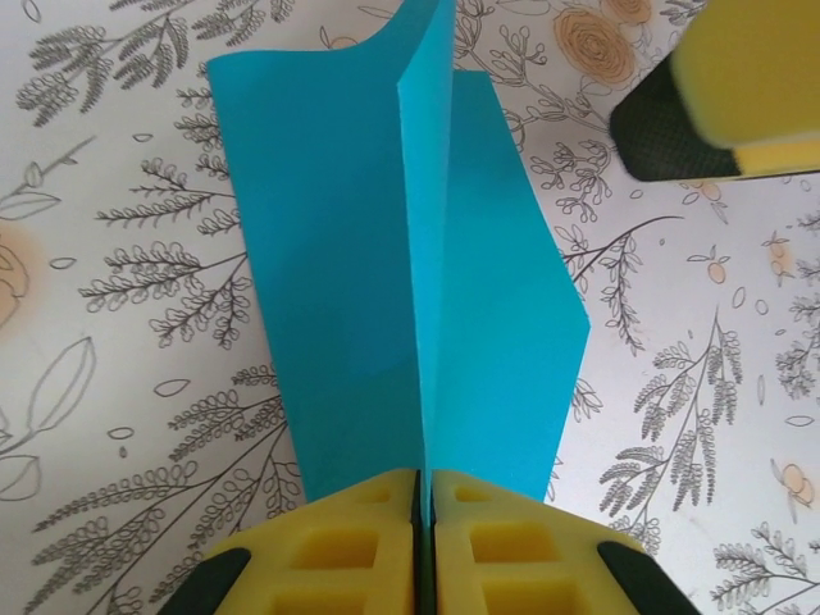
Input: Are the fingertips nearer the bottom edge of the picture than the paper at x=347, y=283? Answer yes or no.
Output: yes
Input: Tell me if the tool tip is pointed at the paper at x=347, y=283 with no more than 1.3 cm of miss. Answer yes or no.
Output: no
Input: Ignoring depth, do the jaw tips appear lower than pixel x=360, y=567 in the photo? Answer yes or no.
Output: no
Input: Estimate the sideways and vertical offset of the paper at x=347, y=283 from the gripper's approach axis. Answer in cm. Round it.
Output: 2 cm left, then 2 cm up
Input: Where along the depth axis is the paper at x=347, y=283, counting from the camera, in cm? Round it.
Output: 13 cm
